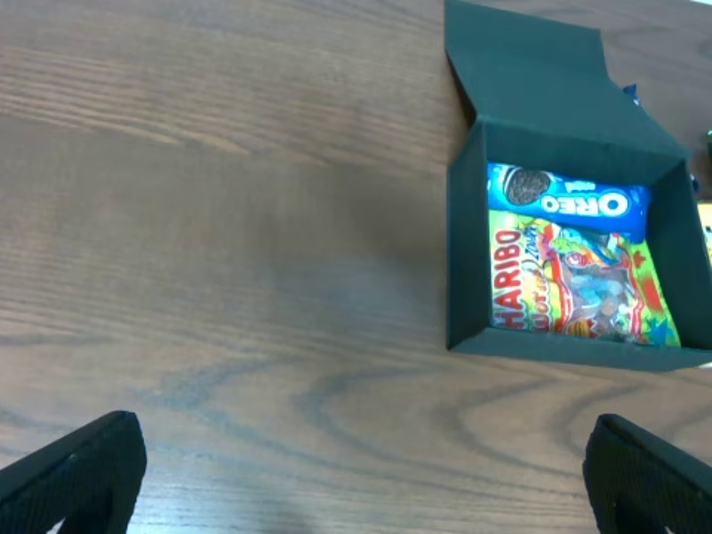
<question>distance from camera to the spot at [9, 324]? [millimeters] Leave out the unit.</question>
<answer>355</answer>
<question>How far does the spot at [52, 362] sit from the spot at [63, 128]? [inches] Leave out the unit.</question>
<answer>8.1</answer>
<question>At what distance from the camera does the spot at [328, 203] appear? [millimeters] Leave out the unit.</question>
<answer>435</answer>
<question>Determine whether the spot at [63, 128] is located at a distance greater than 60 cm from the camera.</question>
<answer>Nope</answer>
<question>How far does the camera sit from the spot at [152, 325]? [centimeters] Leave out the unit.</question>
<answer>37.2</answer>
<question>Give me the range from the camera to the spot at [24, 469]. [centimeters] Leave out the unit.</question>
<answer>7.0</answer>
